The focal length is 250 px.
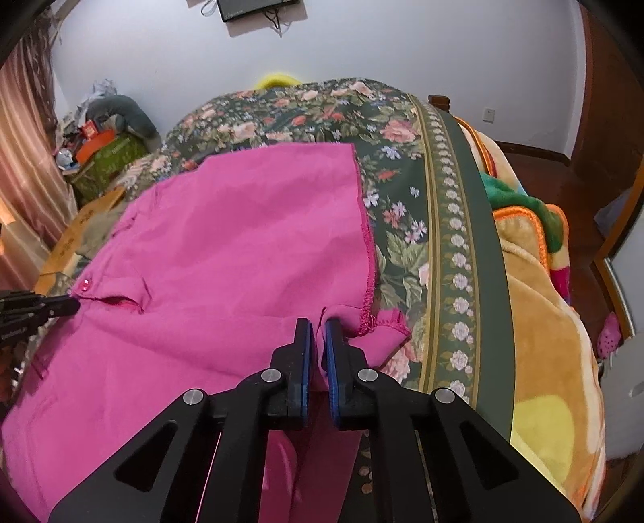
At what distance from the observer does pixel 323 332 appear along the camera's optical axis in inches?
4.53

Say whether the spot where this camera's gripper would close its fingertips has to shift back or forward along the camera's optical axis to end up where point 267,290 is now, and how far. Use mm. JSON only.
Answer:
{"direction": "forward", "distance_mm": 23}

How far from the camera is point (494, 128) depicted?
1117 millimetres

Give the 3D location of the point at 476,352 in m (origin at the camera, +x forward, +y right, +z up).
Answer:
(0.121, 0.098, -0.051)

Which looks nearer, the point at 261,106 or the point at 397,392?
the point at 397,392

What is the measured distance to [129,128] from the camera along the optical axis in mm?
1094

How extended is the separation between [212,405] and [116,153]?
1.72 m

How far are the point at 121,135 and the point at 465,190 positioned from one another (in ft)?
5.96

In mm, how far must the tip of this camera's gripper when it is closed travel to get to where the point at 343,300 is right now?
26

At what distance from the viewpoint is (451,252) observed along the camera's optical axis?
167 mm

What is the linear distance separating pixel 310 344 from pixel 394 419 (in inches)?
1.96

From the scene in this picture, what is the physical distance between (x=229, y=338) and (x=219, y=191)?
14.9 cm

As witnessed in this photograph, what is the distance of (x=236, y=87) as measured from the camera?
1089 millimetres

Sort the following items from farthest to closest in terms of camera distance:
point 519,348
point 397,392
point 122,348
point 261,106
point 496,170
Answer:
point 261,106, point 496,170, point 122,348, point 519,348, point 397,392

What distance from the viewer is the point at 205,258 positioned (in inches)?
7.67

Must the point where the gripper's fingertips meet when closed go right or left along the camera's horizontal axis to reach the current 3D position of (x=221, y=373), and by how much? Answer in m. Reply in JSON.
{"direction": "left", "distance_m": 0.054}

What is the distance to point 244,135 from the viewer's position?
44.6 centimetres

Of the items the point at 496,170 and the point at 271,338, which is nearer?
the point at 271,338

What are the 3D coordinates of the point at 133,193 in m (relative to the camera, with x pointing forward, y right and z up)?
(0.476, -0.448, 0.183)

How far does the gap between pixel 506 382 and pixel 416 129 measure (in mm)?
305

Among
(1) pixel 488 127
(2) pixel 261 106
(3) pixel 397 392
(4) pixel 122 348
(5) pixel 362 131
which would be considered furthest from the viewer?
(1) pixel 488 127

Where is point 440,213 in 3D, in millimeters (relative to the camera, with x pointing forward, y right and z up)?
(189, 107, 46)

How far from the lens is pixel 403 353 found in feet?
0.42

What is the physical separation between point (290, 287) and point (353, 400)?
90mm

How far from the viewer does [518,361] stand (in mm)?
113

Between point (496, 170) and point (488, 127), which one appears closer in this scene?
point (496, 170)

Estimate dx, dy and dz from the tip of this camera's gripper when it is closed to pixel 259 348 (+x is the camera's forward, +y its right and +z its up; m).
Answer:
(-0.010, -0.029, -0.004)
